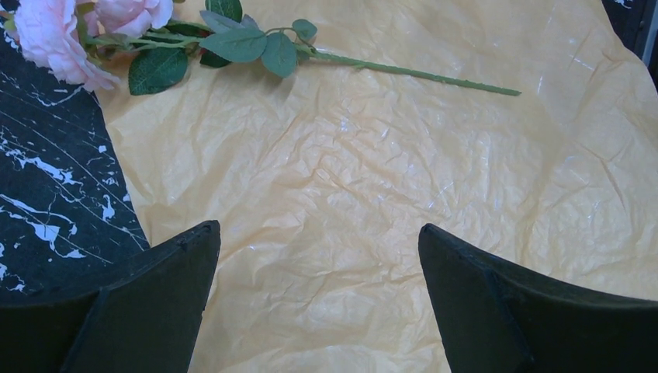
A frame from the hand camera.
Input: How much lateral travel brings the tool tip in line with the dusty-pink rose located at [126, 17]?
[1] left: 15.3 cm
[2] right: 15.3 cm
Output: [1] left: 15.3 cm
Input: Advance the TCP 30 cm along its approach direction: would it remain short of the dusty-pink rose located at [126, 17]?
[1] No
[2] Yes
Output: [1] No
Input: What's the forward offset of the green leaf located at [158, 67] from the fingertips along the tool axis?
[1] 11.6 cm
[2] 31.1 cm
[3] 19.0 cm
Output: [3] 19.0 cm
Input: Which side would I find the green leaf located at [158, 67] on relative to my fingers, left or right?
[1] left
[2] right
Output: [1] left
